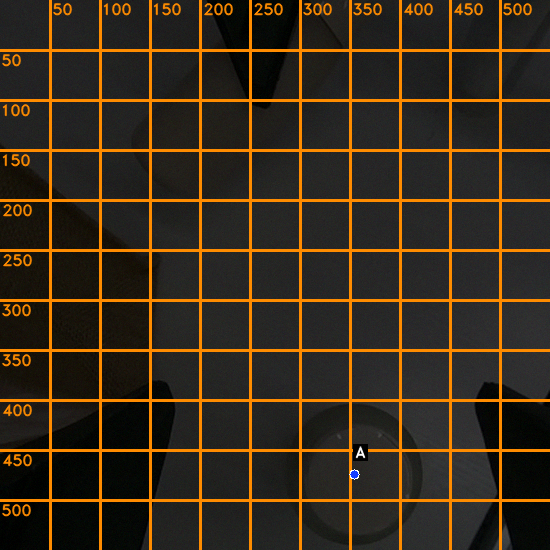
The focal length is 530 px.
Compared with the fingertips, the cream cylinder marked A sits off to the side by 1.0 cm right.
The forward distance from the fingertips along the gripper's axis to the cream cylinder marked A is 1.8 cm.
